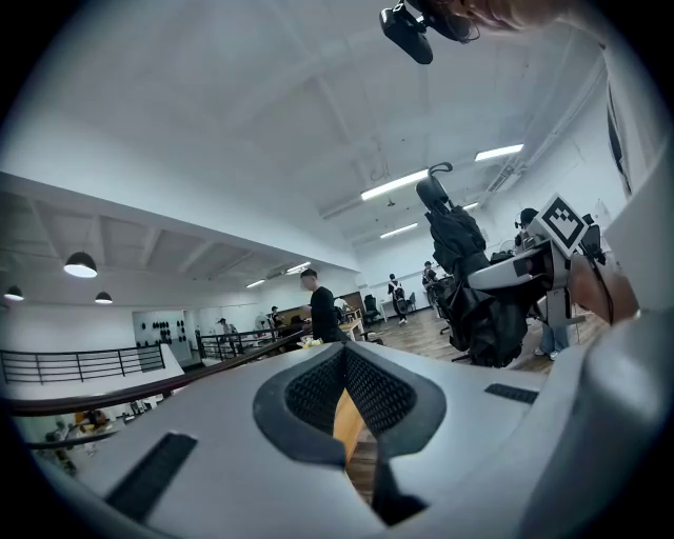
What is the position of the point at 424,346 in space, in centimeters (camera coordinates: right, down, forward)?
(172.0, 158.7, 273.9)

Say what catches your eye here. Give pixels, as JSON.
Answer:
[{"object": "umbrella", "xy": [463, 279]}]

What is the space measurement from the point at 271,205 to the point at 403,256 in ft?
17.16

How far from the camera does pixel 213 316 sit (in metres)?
5.43

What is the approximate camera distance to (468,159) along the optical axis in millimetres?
2954

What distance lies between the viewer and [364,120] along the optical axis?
2.02 meters

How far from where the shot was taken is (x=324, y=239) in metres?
3.96

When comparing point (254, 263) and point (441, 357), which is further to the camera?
point (254, 263)

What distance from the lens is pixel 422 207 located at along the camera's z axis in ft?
16.61

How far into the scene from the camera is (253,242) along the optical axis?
5.700 feet

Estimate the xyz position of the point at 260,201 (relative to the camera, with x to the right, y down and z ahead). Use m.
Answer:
(-1.116, -0.947, 2.053)

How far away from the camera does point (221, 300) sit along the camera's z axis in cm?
570.4

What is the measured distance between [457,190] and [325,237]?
459.5cm

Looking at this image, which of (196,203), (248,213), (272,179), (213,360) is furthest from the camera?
(213,360)

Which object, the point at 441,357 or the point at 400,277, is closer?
the point at 441,357

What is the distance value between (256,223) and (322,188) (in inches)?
81.00

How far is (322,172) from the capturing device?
9.560ft

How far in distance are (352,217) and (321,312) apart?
360.8cm
